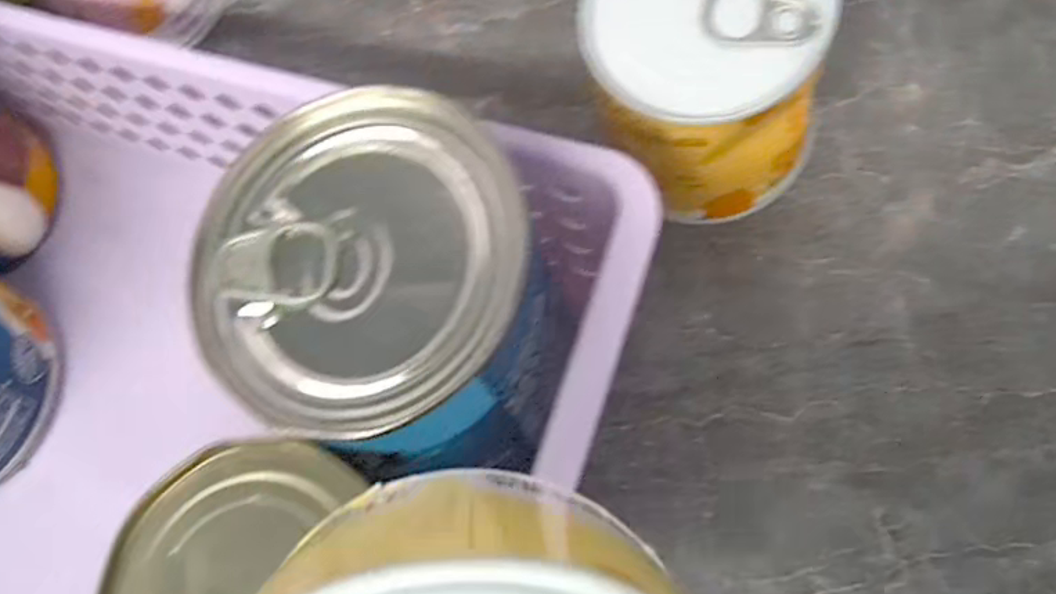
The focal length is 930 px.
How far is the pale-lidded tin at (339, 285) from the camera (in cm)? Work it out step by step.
Physical size ≈ 8.6 cm
Opposite edges: (191, 295), (548, 272)
Size in pixels = √((548 − 191)² + (295 − 272)²) = 358 px
Distance from the camera = focal length × physical size / size in pixels = 930 × 8.6 / 358 = 22.3 cm
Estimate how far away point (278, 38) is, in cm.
38.8
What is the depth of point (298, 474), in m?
0.211
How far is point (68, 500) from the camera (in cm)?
34.3
